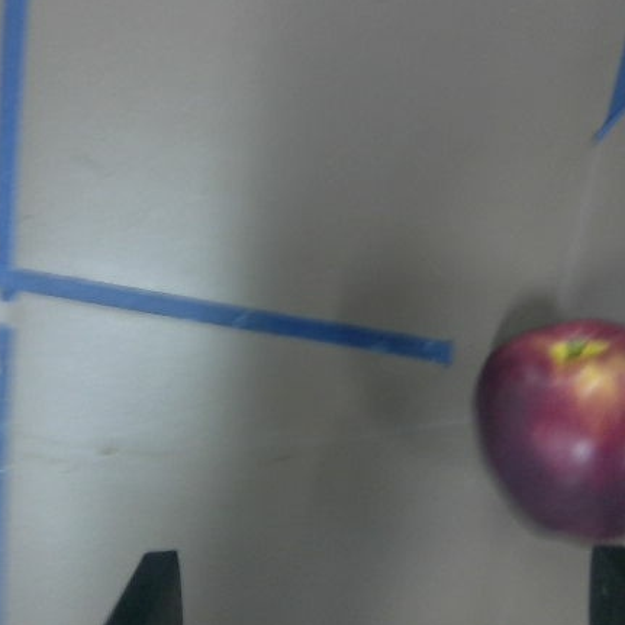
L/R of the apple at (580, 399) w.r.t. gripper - right
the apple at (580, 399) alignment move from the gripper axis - 7 cm right, 2 cm up
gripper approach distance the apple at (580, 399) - 7 cm
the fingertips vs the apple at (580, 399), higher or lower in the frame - lower
